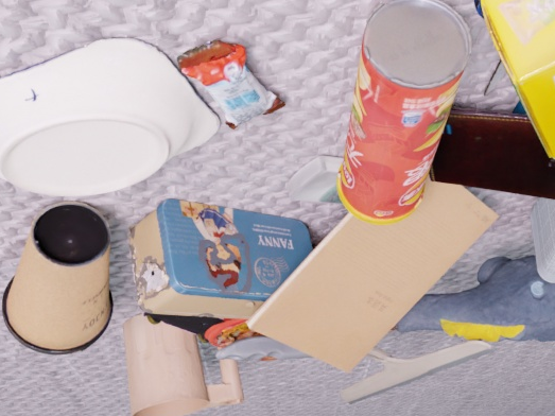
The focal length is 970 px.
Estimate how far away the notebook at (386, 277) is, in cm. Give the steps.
Edges: (458, 185), (297, 351)
Physical size: about 20.7 cm
Apparent size = sqrt((458 - 297)^2 + (351 - 185)^2) = 231 px
Depth = focal length * physical size / apparent size = 970 * 20.7 / 231 = 86.9 cm
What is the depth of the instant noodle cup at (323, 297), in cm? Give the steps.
Edges: (400, 243), (295, 355)
Physical size: about 16.1 cm
Apparent size = sqrt((400 - 295)^2 + (355 - 243)^2) = 154 px
Depth = focal length * physical size / apparent size = 970 * 16.1 / 154 = 101.4 cm
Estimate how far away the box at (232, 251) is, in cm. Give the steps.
Edges: (129, 234), (312, 248)
Physical size: about 16.3 cm
Apparent size = sqrt((312 - 129)^2 + (248 - 234)^2) = 184 px
Depth = focal length * physical size / apparent size = 970 * 16.3 / 184 = 85.9 cm
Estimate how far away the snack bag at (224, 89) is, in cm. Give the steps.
Edges: (202, 44), (255, 117)
Physical size: about 6.0 cm
Apparent size = sqrt((255 - 202)^2 + (117 - 44)^2) = 90 px
Depth = focal length * physical size / apparent size = 970 * 6.0 / 90 = 64.7 cm
